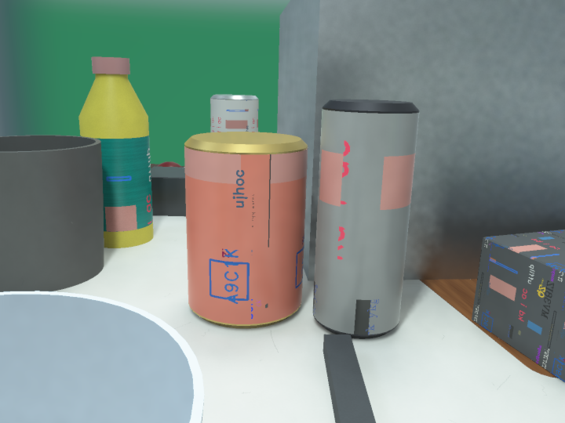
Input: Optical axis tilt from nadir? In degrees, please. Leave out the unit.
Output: 75
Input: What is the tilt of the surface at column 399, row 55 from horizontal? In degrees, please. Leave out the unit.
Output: 90
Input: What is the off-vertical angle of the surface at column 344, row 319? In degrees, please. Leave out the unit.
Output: 0
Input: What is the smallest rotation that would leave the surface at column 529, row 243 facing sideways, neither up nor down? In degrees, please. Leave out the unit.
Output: 90
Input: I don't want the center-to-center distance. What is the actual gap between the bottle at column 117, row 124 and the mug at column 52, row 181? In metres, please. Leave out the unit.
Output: 0.013
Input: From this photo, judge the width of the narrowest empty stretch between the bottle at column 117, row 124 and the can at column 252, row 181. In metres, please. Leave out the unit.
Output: 0.114
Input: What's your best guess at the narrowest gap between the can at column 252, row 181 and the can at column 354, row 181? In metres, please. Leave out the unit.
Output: 0.009
